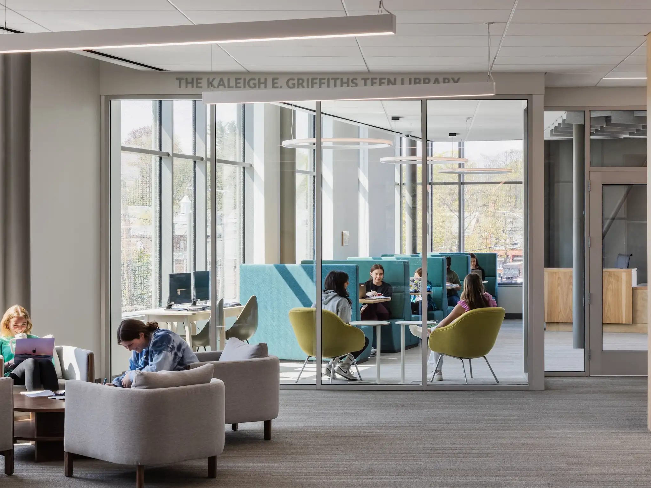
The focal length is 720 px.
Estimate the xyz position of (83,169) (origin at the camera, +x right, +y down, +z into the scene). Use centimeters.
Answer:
(-259, -80, 771)

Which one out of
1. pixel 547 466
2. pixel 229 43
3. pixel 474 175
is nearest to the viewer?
pixel 547 466

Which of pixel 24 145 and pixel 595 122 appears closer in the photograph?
pixel 24 145

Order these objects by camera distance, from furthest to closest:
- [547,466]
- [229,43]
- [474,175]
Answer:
1. [474,175]
2. [229,43]
3. [547,466]

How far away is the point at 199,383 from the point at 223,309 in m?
3.18

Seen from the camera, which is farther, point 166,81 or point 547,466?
point 166,81

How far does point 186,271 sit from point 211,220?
0.68 m

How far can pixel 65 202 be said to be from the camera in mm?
7448

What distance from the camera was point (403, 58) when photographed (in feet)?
23.3

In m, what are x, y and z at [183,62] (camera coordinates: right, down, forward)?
(-1.45, -1.85, 7.38)

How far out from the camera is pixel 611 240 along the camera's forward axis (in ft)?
28.1

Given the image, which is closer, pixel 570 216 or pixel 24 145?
pixel 24 145

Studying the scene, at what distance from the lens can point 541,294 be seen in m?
7.71

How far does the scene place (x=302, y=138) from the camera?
783cm

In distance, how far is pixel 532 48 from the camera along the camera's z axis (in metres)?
6.67

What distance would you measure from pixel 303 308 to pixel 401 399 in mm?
1440

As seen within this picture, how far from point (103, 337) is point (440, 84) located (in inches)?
183

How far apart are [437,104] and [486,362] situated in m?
2.83

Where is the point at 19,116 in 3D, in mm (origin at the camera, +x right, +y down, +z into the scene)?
(-2926, -1220, 6883)

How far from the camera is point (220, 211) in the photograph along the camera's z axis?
26.1 ft

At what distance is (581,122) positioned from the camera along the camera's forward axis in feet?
28.5

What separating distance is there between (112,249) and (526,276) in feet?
15.0

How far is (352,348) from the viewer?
25.5 feet
